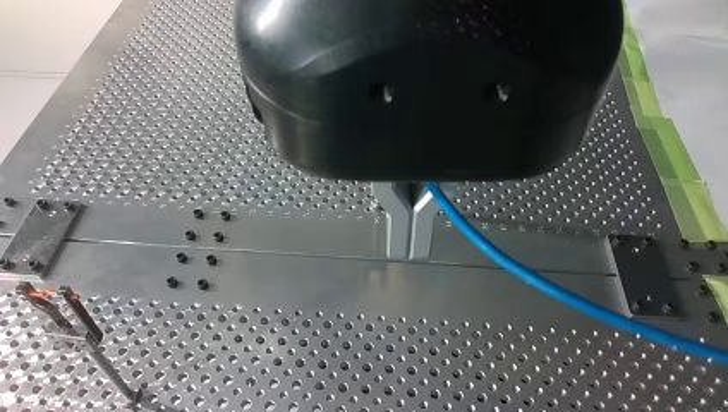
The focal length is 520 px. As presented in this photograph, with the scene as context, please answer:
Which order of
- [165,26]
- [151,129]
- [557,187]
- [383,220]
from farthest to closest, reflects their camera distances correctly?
[165,26], [151,129], [557,187], [383,220]

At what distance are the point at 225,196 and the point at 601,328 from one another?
418mm

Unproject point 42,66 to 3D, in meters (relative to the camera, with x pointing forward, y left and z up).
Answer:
(1.812, 1.137, 0.542)

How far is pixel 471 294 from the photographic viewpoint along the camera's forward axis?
0.517 meters

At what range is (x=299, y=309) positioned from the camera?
1.647 ft

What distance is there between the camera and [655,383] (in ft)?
1.515

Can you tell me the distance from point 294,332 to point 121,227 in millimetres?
232

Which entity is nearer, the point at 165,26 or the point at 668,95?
the point at 668,95

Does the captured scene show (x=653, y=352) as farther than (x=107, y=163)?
No

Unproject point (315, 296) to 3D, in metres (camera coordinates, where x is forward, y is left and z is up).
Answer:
(0.512, 0.054, -0.073)

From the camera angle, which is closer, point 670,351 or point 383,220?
point 670,351

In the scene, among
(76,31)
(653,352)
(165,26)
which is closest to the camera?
(653,352)

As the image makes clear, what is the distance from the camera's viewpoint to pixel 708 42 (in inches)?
33.10

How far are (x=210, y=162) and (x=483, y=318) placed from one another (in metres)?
0.368

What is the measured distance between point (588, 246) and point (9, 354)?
1.871 ft

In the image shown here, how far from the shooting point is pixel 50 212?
0.569 metres

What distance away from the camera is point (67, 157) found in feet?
2.073

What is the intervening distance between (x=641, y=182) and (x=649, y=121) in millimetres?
126

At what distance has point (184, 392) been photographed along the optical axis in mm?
448

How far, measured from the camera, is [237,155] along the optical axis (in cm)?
64.0

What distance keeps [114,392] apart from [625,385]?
44.3 centimetres

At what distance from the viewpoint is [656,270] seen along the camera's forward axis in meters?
0.535

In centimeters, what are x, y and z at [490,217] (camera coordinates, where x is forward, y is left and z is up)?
(58.2, -13.4, 0.6)
